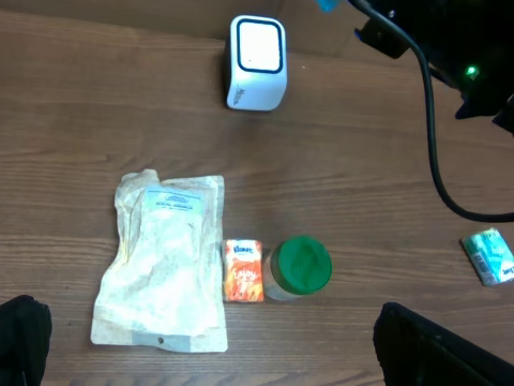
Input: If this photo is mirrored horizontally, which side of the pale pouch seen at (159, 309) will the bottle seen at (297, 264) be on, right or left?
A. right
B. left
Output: B. left
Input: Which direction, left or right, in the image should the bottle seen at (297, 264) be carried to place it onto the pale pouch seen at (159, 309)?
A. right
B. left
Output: B. left
